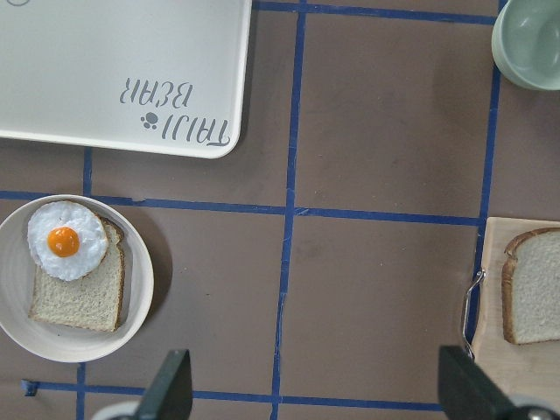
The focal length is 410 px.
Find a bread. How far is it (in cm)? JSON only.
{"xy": [531, 267], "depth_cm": 47.6}
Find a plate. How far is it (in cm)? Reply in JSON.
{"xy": [59, 343], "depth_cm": 49.6}
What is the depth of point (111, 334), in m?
0.50
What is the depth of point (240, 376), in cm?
51.1
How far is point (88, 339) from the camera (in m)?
0.50
